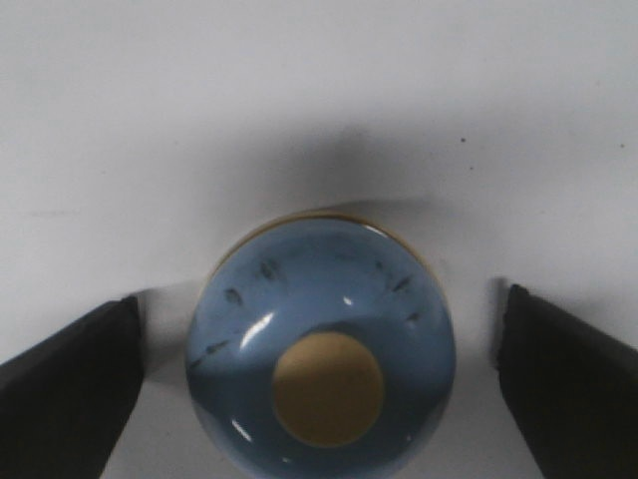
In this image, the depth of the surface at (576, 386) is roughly 80 millimeters.
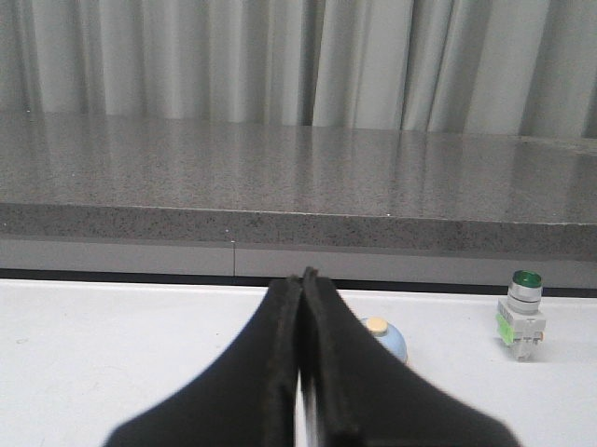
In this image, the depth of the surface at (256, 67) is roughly 1087 millimeters.
